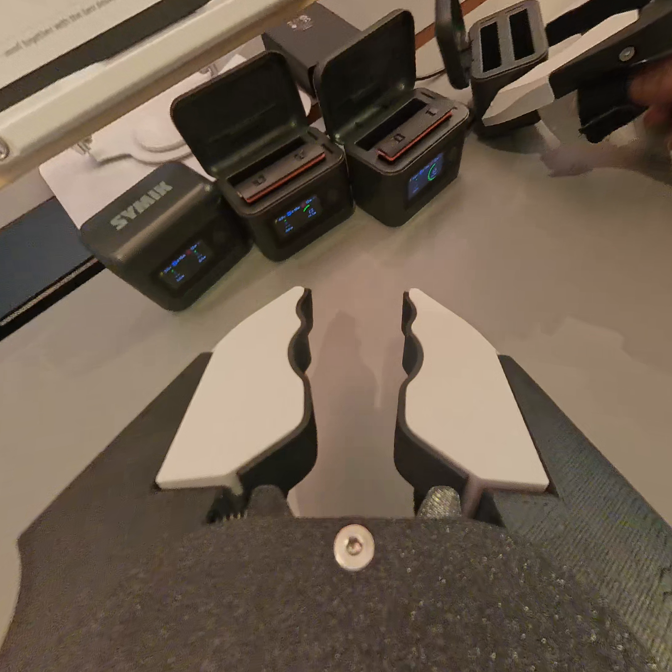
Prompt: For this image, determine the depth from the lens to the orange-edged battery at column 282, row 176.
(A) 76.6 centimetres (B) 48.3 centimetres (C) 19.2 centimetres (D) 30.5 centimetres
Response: C

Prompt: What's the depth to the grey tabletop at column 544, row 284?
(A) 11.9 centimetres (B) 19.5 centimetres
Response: B

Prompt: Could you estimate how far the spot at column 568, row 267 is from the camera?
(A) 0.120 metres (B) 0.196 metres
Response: B

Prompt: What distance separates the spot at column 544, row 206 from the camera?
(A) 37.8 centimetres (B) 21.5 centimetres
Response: B

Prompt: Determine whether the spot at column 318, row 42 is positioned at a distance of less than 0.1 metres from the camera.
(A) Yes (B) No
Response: B

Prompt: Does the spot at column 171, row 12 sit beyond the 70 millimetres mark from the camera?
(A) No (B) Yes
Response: B

